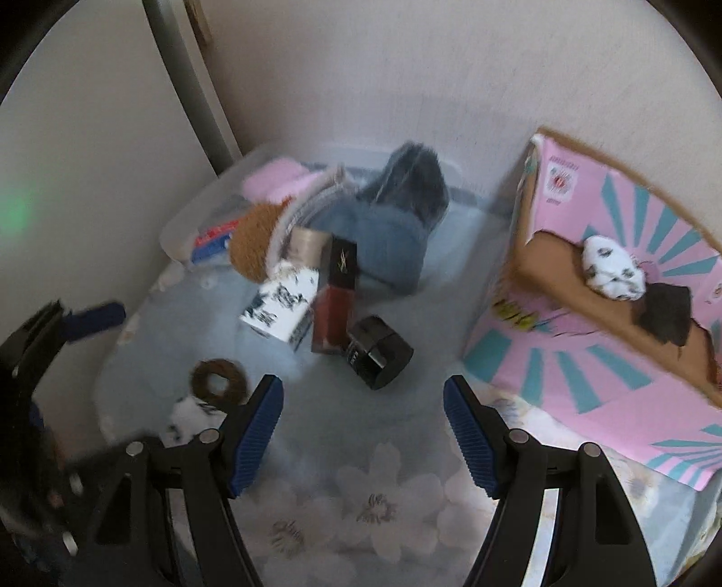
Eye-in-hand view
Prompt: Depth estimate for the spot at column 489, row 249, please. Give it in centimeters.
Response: about 20.8 centimeters

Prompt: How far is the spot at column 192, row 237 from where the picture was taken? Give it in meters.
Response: about 0.271 meters

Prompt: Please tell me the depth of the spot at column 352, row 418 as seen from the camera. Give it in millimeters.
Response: about 158 millimeters

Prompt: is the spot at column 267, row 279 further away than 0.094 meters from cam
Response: yes

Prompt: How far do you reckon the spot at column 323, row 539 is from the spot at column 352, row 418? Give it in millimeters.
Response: about 80 millimeters

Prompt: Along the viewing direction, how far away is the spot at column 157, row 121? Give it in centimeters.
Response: about 19.9 centimeters

